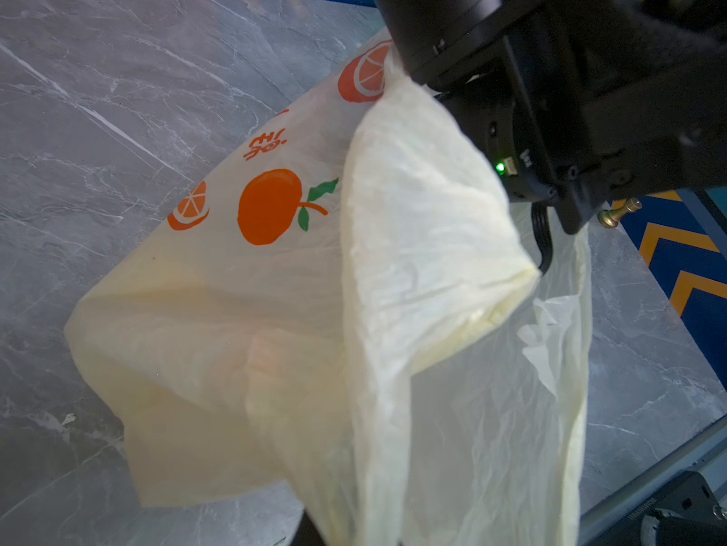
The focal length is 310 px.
Please report the distance between the lens and the surface at (x=196, y=178). [millimeters] Answer in a sentence.
It's roughly 300 millimeters from the lens.
Work out how far the surface at (x=160, y=90) is from the camera's viewpoint. [millimeters] Answer in a sentence.
The surface at (x=160, y=90) sits about 325 millimeters away.
Give me the depth of the surface at (x=85, y=261). [millimeters] Tell me briefly.
About 241 millimeters.
Let me check the distance from the surface at (x=196, y=178) to the surface at (x=213, y=503). [millimeters] Tell me briefly.
Best guess: 265 millimeters.
